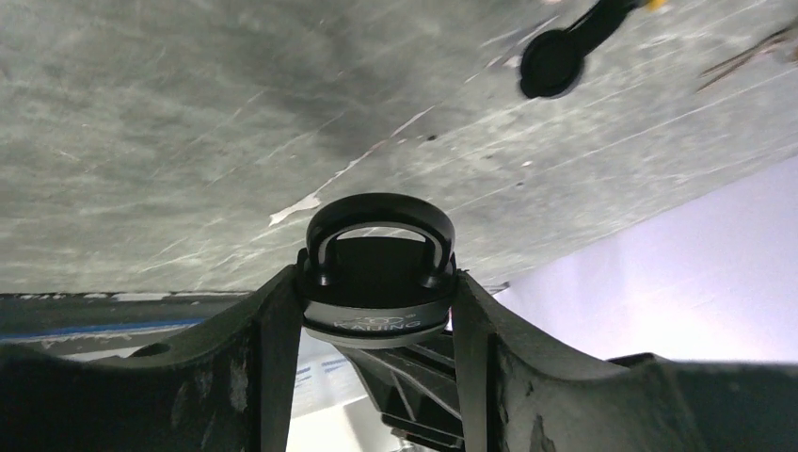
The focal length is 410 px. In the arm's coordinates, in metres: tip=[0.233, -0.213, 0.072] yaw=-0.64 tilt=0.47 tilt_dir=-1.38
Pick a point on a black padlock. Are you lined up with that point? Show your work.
Black padlock: pixel (375, 282)
Spot straight below the gripper: (381, 276)
Error right in the picture ≈ -0.003 m
Error up in the picture ≈ 0.011 m
Picture right, in the arm's axes = (cos(yaw), sin(yaw)) = (cos(-0.64), sin(-0.64)) = (0.802, -0.597)
Picture up, in the arm's axes = (-sin(yaw), cos(yaw)) = (0.597, 0.802)
Move = error right * picture right + error up * picture up = -0.003 * (0.802, -0.597) + 0.011 * (0.597, 0.802) = (0.004, 0.011) m
New position = tip + move = (0.233, -0.213) + (0.004, 0.011) = (0.237, -0.202) m
Distance to move = sqrt(0.004^2 + 0.011^2) = 0.012 m
Lined up (within 0.02 m)? 0.012 < 0.02, so yes
